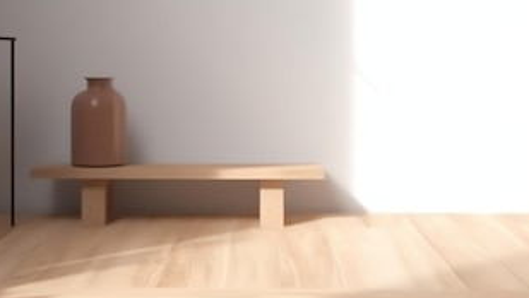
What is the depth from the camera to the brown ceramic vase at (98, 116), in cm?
536.3
